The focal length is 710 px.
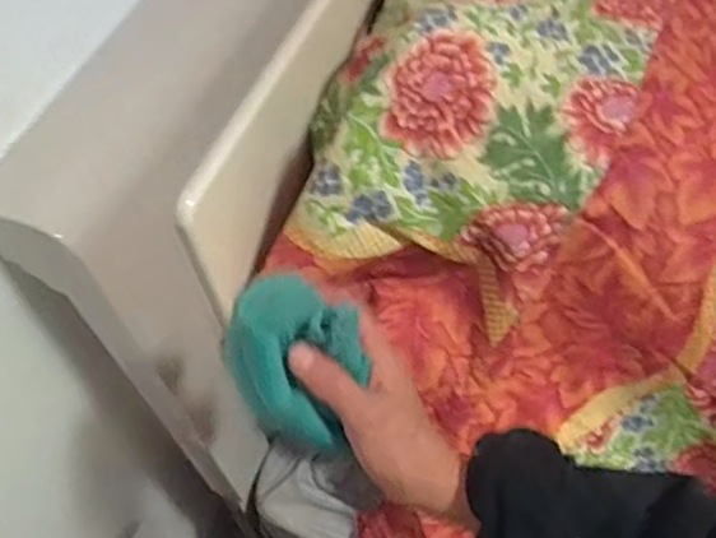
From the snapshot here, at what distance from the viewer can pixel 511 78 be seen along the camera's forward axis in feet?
2.23

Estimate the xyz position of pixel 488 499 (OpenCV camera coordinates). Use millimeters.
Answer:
(76, 133, 410)

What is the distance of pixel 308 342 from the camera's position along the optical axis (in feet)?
1.41

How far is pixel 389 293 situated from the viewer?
29.78 inches

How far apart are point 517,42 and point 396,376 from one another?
0.41 m

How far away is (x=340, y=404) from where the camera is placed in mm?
423

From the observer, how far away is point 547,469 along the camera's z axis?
0.42 m

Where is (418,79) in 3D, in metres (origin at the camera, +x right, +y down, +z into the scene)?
(0.057, -0.178, 0.666)

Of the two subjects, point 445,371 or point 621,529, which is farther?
point 445,371

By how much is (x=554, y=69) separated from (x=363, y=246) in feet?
0.84

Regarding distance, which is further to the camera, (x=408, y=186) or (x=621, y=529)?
(x=408, y=186)

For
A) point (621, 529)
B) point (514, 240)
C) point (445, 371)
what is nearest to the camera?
point (621, 529)

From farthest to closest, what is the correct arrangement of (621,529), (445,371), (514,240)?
(445,371) > (514,240) > (621,529)

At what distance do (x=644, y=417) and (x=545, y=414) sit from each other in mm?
124

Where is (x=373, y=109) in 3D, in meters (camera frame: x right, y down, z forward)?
(0.015, -0.149, 0.662)

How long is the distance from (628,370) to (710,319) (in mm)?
97

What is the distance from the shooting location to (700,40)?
2.519 ft

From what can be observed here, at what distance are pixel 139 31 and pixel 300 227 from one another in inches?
8.95

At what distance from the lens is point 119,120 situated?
23.60 inches

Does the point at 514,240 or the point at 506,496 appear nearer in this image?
the point at 506,496

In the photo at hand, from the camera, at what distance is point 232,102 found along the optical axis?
2.201 feet

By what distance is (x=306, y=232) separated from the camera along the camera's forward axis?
2.287ft
